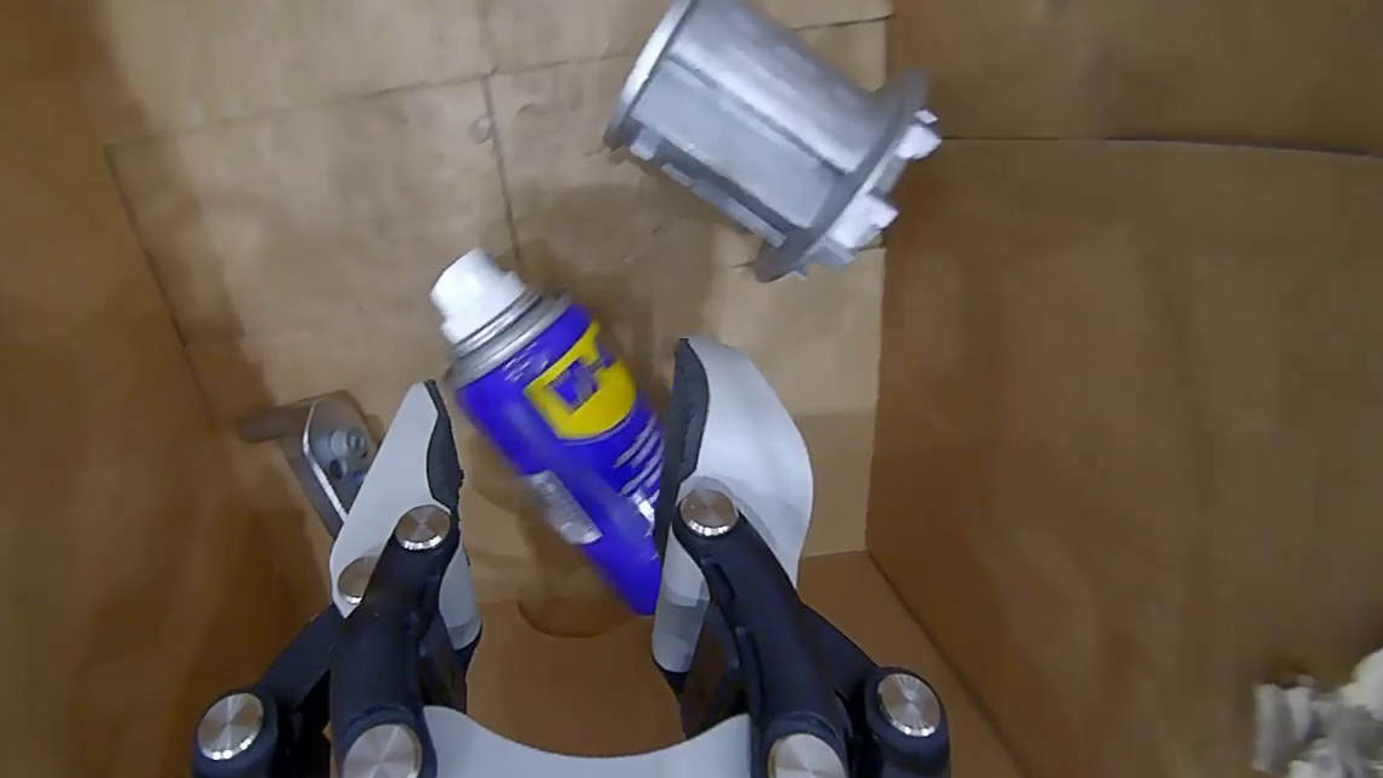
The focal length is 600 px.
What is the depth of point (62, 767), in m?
0.128
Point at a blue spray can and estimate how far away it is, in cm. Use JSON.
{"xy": [538, 378], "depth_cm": 14.4}
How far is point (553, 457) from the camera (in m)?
0.148
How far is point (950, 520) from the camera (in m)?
0.163
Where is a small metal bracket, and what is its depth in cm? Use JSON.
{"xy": [328, 441], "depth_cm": 17.6}
